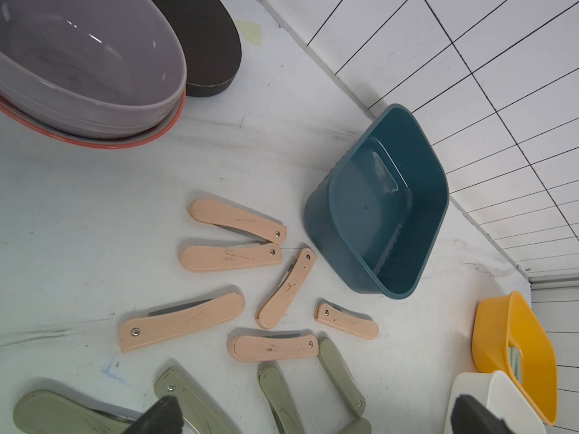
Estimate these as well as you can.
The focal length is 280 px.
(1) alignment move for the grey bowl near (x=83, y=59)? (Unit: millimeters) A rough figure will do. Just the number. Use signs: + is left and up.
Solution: (161, 111)
